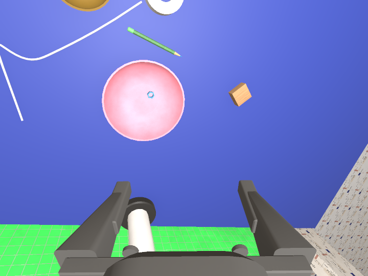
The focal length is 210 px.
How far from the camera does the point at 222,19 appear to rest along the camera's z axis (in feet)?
1.337

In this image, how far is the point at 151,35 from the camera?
381mm

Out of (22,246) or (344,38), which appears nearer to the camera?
(344,38)

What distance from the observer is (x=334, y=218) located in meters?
2.028

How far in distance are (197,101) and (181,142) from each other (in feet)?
0.334

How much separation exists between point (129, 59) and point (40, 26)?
14.2 cm

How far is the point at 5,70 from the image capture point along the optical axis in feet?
1.099

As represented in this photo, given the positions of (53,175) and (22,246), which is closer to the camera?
(53,175)

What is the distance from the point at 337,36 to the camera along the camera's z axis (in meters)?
0.503

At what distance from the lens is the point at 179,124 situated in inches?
18.39

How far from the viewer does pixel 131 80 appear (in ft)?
1.297

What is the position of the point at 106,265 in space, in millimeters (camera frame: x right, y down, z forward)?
(-27, 44, 71)

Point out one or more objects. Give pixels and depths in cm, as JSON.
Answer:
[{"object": "nut", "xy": [151, 97], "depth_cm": 41.4}, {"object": "bowl", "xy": [136, 103], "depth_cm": 41.6}, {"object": "pencil", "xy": [152, 41], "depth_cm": 37.9}, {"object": "block", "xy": [239, 94], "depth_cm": 46.2}]

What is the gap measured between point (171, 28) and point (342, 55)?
0.453 meters

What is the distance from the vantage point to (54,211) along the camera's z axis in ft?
1.496

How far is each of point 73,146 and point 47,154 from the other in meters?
0.050

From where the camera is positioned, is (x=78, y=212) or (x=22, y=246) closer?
(x=78, y=212)

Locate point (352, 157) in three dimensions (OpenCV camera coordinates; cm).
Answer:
(57.7, 6.8, 71.0)
